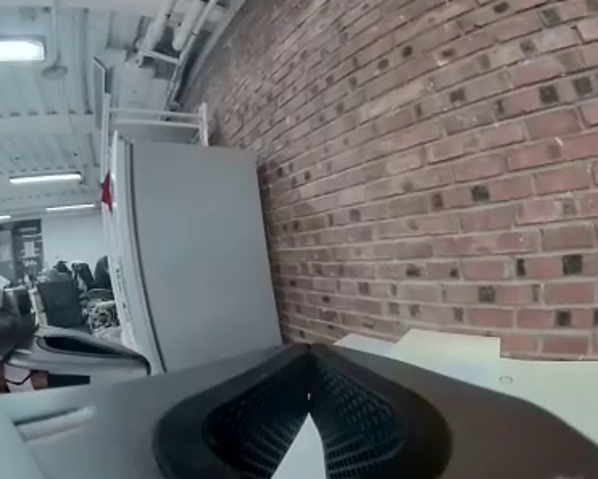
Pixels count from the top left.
### So how far away from us is the surface at [99, 226] in this picture? [inches] Leave out the unit.
161.3

### How much is the distance from the surface at [99, 226] to the surface at [89, 191]? [inches] Leave out the unit.
30.1

### Tell me the distance from the viewpoint to the surface at [195, 376]. [inches] Leave out the unit.
2.9

### For the surface at [141, 307] and the surface at [179, 29], which is farther from the camera?
surface at [179, 29]

### Looking at this photo, what's the depth of the surface at [129, 373]? [inches] Leave out the unit.
6.0

### How far off is the surface at [89, 191] from whoever took this picture? [inches] Leave out the unit.
144.2

### what is distance of the surface at [165, 39] to the camera
[inches] Leave out the unit.
52.1

